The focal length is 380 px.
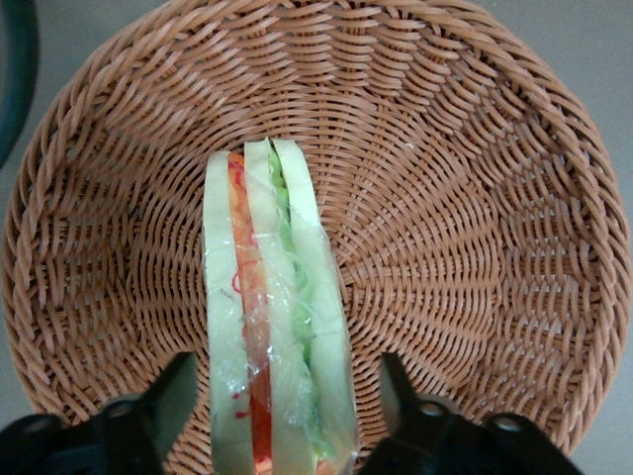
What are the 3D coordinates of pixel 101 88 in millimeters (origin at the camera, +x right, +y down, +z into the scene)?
(-94, -67, 165)

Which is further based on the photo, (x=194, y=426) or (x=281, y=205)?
(x=194, y=426)

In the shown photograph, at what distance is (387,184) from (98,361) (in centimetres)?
18.4

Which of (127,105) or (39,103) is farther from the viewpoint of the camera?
(39,103)

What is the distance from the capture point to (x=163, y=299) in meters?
0.22

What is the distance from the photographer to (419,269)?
21.5cm

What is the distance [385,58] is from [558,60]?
10.9 cm

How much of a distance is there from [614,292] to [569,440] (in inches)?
2.98

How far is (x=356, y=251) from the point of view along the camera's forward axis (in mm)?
216

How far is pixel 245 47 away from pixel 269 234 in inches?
3.63

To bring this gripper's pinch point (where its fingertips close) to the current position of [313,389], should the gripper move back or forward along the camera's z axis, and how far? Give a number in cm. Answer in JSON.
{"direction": "back", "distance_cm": 3.9}

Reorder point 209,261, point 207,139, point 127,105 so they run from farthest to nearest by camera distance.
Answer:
point 207,139 → point 127,105 → point 209,261

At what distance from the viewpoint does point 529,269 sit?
0.20 metres

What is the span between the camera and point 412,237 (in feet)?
0.70

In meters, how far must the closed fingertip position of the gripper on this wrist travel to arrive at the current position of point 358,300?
0.07

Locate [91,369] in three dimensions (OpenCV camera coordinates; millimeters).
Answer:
(-121, 67, 202)

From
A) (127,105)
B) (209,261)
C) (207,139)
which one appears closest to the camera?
(209,261)

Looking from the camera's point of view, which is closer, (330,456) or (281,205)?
(330,456)

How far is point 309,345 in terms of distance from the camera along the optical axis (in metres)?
0.13

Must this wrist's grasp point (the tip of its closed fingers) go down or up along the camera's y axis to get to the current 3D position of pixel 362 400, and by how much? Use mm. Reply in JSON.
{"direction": "down", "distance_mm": 42}

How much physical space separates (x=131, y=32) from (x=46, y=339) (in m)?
0.15

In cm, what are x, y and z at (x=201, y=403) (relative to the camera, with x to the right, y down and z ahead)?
(-7.0, 9.6, 22.8)

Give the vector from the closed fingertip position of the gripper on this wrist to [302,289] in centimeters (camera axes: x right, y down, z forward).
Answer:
(0.6, -3.5, -1.9)

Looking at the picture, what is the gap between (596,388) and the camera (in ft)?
0.59

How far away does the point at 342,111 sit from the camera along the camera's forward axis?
0.21 meters

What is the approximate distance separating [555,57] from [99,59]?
236 millimetres

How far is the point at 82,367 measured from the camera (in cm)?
19.8
